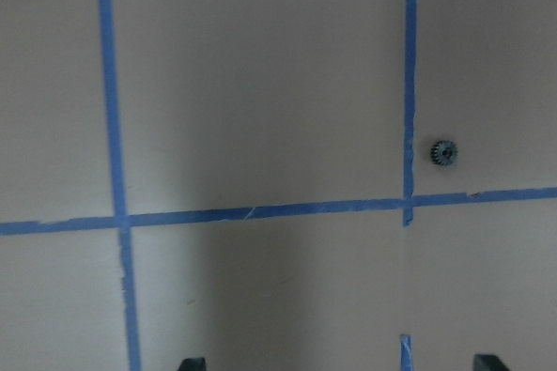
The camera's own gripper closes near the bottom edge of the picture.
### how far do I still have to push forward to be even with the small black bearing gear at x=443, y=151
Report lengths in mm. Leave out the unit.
233

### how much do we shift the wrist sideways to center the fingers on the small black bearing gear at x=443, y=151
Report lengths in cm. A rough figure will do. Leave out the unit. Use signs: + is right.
11

